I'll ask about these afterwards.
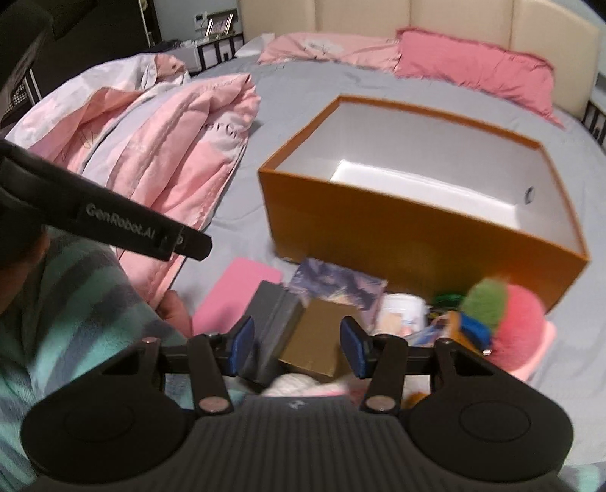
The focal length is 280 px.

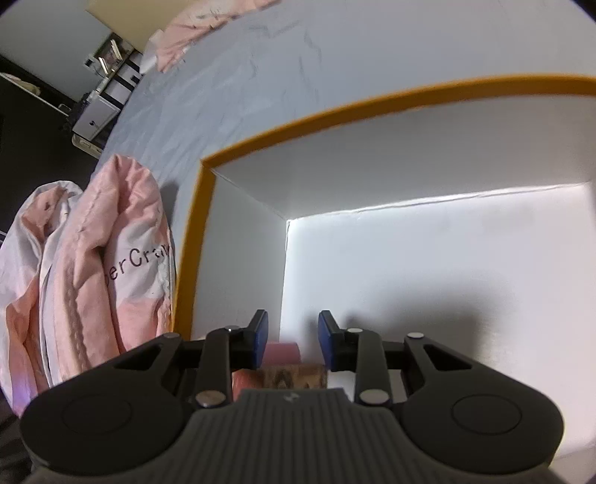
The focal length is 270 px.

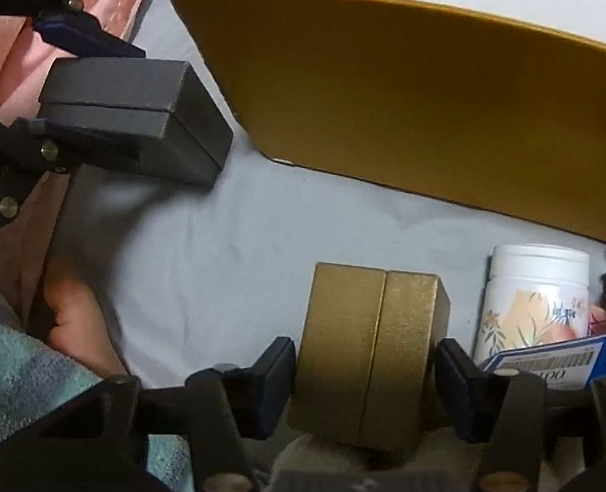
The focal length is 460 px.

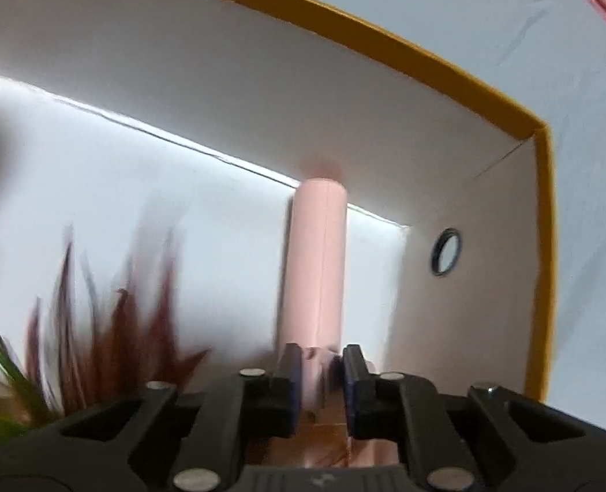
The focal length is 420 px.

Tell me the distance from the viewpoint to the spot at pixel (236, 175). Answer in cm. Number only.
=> 23.4
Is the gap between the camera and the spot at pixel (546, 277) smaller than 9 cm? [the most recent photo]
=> no
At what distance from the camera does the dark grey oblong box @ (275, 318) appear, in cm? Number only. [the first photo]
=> 21.0
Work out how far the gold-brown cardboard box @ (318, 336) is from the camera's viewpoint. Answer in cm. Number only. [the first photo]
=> 21.0
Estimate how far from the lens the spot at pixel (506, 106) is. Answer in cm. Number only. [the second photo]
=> 9.7
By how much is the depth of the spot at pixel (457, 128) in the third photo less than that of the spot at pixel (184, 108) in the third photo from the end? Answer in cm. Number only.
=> 36.7
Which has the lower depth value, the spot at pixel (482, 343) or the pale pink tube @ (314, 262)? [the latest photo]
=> spot at pixel (482, 343)
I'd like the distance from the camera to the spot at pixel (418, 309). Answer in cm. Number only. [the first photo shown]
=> 24.5
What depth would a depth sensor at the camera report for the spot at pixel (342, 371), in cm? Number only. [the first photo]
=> 19.0
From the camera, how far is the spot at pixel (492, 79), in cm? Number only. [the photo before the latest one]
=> 12.6
